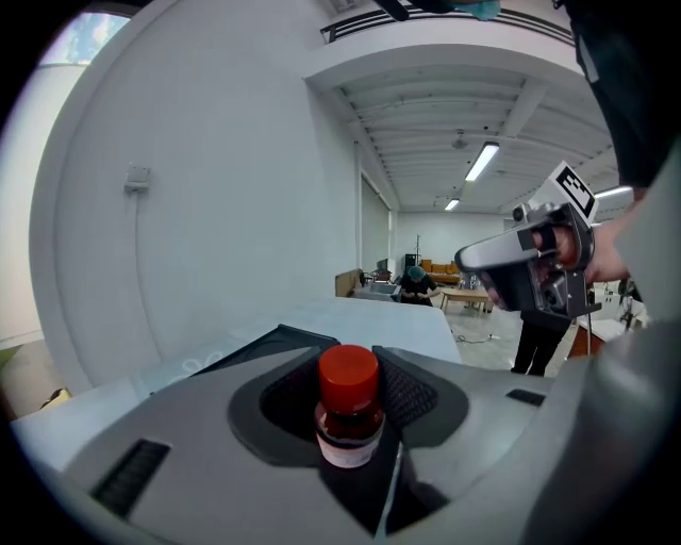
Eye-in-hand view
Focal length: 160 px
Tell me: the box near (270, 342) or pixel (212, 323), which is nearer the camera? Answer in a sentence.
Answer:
Checking the box near (270, 342) against pixel (212, 323), the one with less depth is the box near (270, 342).
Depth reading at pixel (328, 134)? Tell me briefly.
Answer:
Pixel (328, 134) appears at a camera distance of 1.21 m.
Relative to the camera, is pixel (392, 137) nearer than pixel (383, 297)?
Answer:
nope
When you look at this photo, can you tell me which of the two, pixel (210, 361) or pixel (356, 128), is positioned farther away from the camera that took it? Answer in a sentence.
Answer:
Of pixel (210, 361) and pixel (356, 128), the camera is farther from pixel (356, 128).
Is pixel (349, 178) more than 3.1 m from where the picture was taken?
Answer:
nope
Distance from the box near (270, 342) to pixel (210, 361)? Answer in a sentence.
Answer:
Pixel (210, 361) and the box near (270, 342) sit about 0.18 m from each other.
